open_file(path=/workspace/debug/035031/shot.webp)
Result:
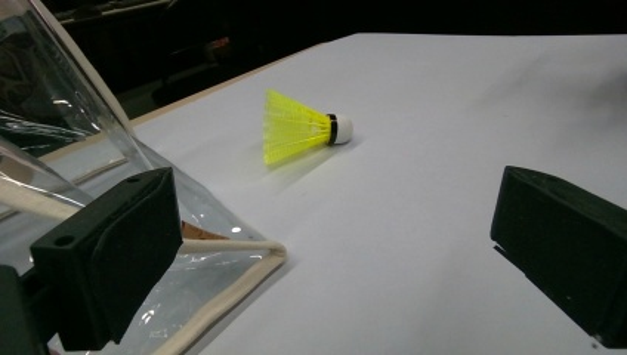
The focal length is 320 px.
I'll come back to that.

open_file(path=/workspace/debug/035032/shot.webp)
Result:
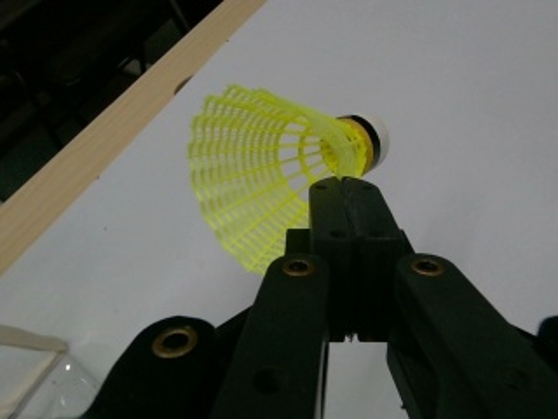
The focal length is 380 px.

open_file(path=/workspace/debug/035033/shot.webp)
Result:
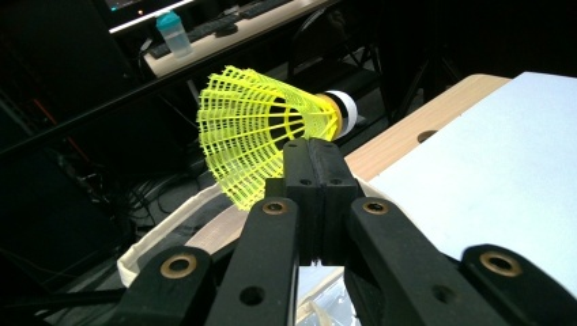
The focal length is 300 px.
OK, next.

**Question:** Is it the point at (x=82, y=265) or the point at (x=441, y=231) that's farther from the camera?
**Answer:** Looks like the point at (x=82, y=265).

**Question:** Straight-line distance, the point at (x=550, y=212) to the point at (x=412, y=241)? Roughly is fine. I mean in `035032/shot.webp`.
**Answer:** That's roughly 9 cm.

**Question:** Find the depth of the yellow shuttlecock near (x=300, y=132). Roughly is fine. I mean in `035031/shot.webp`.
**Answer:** 27 cm, roughly.

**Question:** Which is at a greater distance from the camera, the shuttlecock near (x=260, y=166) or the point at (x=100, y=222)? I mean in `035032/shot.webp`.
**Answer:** The point at (x=100, y=222), I'd say.

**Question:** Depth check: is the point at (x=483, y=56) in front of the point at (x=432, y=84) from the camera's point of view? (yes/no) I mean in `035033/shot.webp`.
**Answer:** Yes

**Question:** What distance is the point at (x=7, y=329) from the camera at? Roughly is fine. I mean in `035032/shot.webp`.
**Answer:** Looks like 23 cm.

